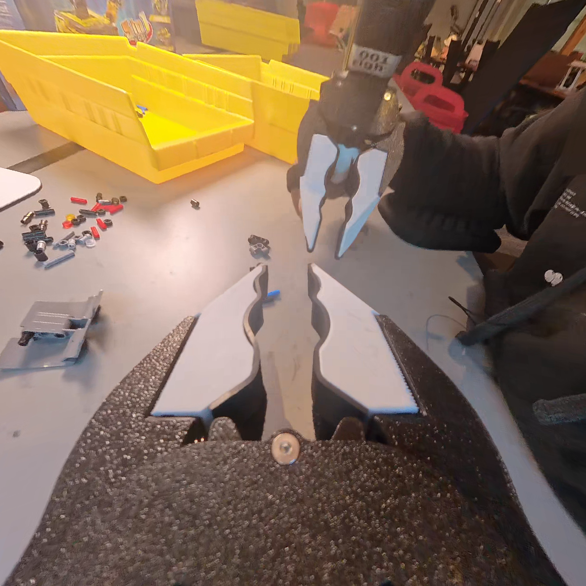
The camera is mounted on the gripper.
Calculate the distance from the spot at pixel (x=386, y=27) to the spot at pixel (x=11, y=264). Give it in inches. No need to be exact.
14

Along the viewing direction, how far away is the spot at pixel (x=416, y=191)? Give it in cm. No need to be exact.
34

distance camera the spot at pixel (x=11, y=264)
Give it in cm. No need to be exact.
21

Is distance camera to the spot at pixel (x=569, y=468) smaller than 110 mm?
no

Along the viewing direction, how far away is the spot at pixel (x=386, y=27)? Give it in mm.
165

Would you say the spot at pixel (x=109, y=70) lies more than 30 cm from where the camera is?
yes

